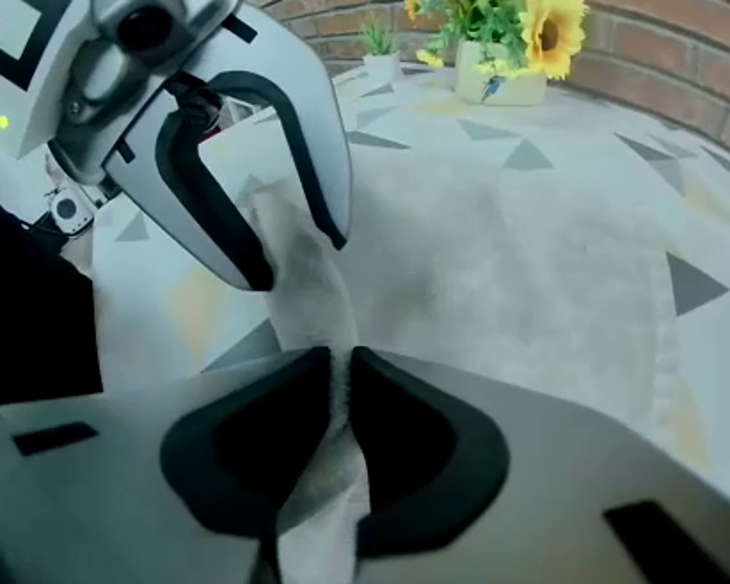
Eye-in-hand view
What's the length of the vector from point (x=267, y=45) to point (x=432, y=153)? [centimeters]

19.4 cm

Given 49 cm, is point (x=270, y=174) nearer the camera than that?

Yes

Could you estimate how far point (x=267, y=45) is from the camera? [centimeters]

7.0 cm

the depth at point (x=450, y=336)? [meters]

0.141 m

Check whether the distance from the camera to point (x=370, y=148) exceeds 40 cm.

No

